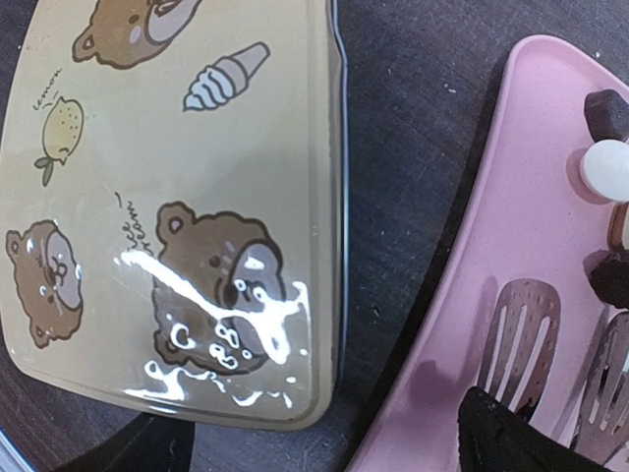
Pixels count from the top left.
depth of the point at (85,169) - 3 inches.
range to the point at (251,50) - 3 inches.
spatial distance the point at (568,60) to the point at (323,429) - 8 inches.
